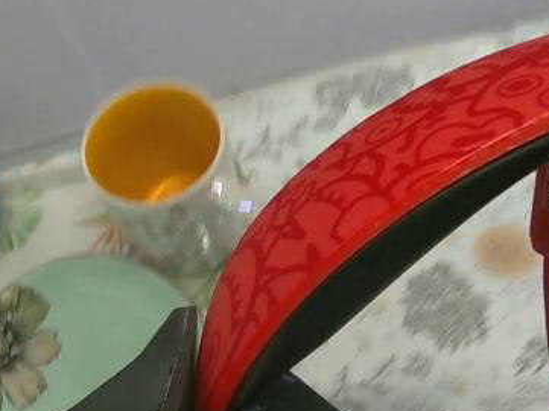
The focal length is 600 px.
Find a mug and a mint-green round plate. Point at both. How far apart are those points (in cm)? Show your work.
Mug: pixel (158, 157), depth ~ 40.3 cm
Mint-green round plate: pixel (76, 318), depth ~ 43.7 cm
Difference across the image ~ 12.9 cm
Depth difference = 43.7 - 40.3 = 3.4 cm
Distance = sqrt(difference across the image**2 + depth difference**2) = sqrt(12.9**2 + 3.4**2) = 13.3 cm
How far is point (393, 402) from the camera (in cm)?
39.4
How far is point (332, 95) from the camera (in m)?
0.49
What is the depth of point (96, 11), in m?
0.42
